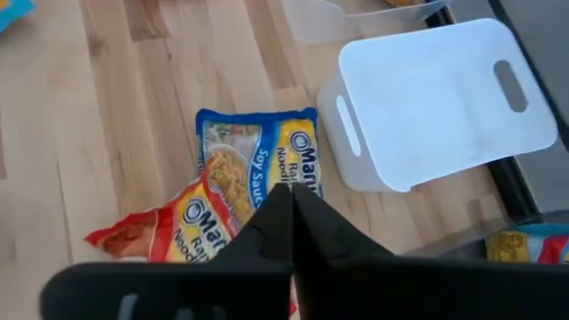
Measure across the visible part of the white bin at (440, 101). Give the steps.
Actual span ~ 21.1 cm
Edges: (327, 133), (530, 69)
Span in the image = sqrt((530 - 327)**2 + (133 - 69)**2) = 213 px
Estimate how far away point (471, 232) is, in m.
0.35
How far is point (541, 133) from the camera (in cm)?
30.5
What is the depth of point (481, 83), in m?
0.36
